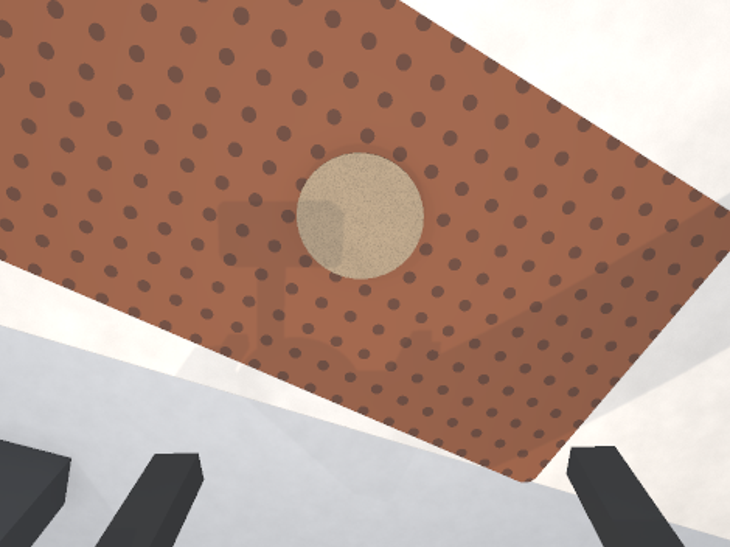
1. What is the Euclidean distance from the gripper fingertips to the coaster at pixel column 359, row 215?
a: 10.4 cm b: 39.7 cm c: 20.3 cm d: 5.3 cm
c
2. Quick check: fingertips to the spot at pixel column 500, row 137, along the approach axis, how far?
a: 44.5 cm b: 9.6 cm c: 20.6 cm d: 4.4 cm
c
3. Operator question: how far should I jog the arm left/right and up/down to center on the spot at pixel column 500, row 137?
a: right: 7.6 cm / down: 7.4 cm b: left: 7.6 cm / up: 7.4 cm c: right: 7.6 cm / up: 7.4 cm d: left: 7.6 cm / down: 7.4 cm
c
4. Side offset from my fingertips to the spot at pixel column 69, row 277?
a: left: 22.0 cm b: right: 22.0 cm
a
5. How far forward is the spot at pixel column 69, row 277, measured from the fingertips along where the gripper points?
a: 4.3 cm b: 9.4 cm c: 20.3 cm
c
